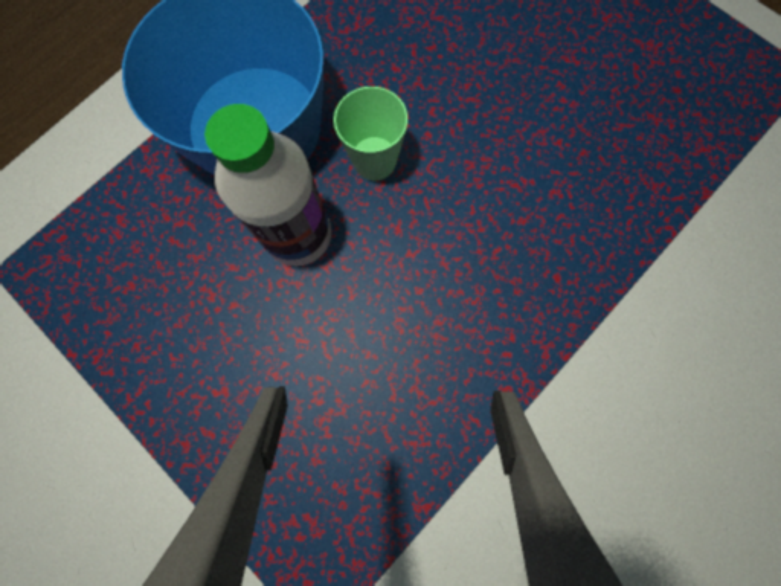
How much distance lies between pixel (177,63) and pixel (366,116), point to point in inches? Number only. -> 5.8
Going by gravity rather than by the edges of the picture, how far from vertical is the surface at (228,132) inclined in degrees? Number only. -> 90
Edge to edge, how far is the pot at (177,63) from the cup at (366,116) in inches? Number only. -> 0.5
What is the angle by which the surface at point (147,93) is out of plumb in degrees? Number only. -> 9
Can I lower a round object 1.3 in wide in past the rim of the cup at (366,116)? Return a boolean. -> True
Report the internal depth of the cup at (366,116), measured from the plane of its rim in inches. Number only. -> 2.0
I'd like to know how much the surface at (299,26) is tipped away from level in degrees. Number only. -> 81
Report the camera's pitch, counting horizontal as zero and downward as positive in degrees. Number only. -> 77
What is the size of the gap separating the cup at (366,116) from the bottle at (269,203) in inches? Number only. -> 1.3
